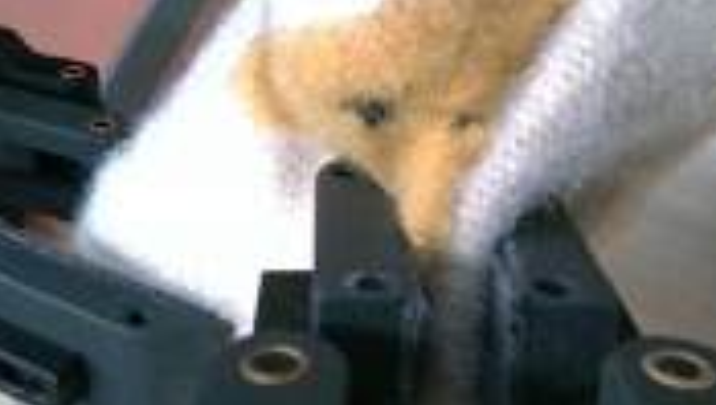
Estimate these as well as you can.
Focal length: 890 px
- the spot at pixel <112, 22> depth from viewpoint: 43.2cm.
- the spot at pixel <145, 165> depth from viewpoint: 14.5cm.
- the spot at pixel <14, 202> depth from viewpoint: 17.6cm.
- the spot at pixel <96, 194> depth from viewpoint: 15.2cm.
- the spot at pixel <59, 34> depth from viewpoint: 41.8cm.
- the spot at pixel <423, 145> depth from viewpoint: 8.3cm.
